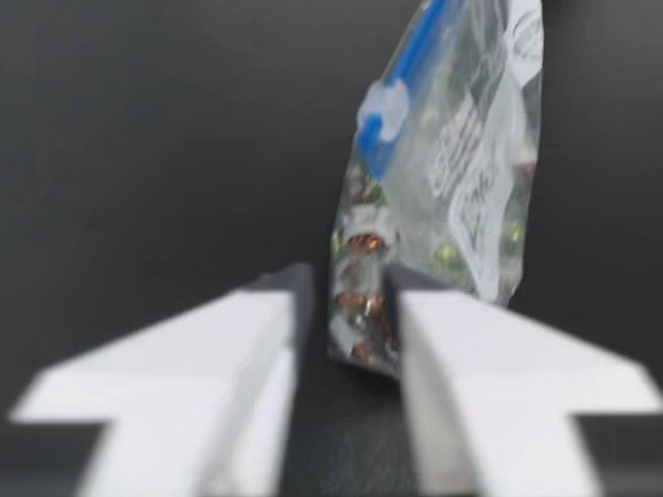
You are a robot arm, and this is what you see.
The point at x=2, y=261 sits 277 millimetres from the camera.
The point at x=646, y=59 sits 312 millimetres from the camera.
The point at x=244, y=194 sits 287 millimetres from the camera.
